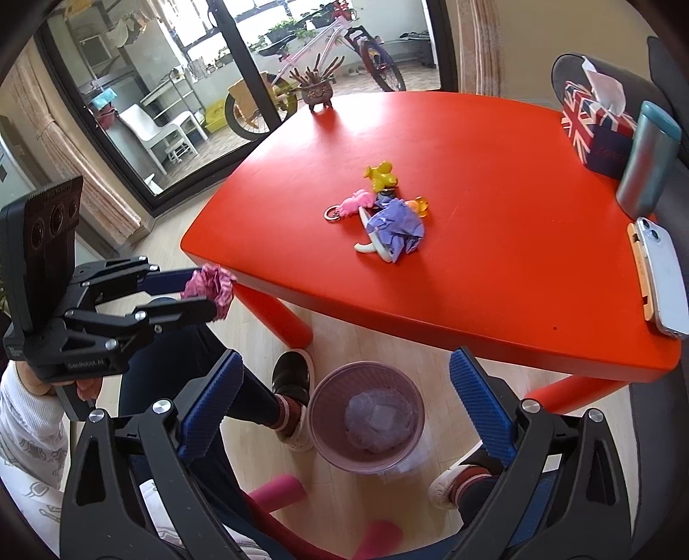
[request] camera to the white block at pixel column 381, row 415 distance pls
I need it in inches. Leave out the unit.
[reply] 21.6
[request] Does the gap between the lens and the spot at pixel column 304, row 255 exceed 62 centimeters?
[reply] No
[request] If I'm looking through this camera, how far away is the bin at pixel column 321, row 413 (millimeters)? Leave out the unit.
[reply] 471
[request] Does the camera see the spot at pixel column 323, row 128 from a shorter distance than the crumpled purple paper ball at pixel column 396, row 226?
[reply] No
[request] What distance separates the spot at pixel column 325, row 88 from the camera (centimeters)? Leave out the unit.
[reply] 48.7
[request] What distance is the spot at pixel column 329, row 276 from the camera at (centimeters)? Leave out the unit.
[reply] 26.2
